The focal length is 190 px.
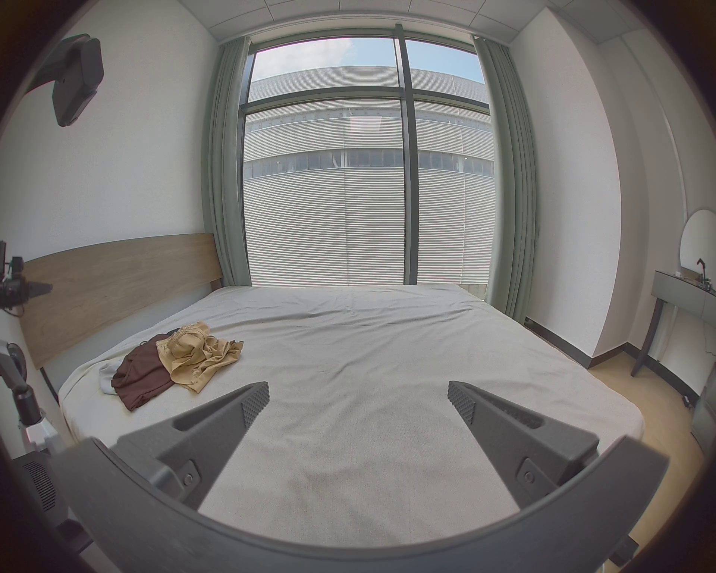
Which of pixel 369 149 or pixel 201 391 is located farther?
pixel 369 149

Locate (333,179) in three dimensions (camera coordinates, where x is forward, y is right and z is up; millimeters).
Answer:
(1412, -193, 851)

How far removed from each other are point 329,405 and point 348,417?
61 millimetres

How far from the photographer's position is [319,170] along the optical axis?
54.82 inches

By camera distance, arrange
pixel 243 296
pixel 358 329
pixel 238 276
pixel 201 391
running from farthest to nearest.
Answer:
1. pixel 238 276
2. pixel 243 296
3. pixel 358 329
4. pixel 201 391

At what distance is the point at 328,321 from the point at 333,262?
789 mm

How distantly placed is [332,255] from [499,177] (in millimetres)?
1472

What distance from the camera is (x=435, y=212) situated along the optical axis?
1372 millimetres

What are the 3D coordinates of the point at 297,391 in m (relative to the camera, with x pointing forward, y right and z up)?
(0.459, -0.157, -0.276)

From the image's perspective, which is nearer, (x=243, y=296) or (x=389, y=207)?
(x=243, y=296)

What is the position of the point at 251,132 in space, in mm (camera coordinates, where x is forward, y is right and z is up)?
(1304, -948, 1373)

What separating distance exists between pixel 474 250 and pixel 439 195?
0.53 metres

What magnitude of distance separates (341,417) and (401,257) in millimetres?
1361

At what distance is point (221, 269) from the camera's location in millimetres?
1455

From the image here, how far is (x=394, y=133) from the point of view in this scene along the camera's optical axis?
1.31 meters

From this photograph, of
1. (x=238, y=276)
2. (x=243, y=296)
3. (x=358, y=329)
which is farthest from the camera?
(x=238, y=276)

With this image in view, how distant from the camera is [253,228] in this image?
1494 mm

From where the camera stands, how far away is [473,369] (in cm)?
49.5

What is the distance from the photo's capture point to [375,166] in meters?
1.39

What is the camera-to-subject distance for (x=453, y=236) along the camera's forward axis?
1.41m

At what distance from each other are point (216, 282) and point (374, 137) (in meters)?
1.78

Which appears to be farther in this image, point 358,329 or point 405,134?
point 405,134

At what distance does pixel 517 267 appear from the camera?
1268 mm
